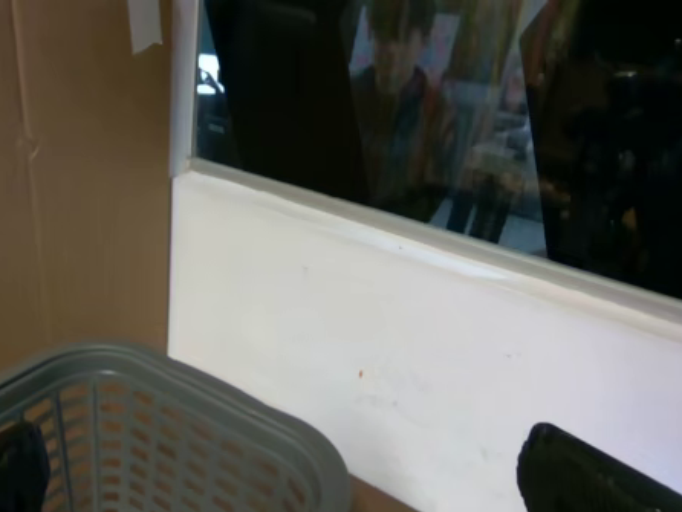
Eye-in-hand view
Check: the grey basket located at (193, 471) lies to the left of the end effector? yes
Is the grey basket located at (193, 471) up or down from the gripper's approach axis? Shift down.
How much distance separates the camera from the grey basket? The depth is 46.9 cm.
